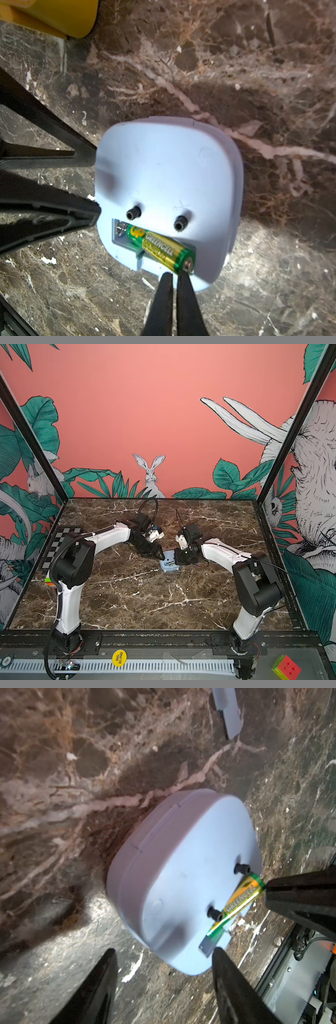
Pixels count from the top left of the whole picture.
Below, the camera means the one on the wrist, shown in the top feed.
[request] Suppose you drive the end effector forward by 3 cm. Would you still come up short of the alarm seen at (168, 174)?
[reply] Nope
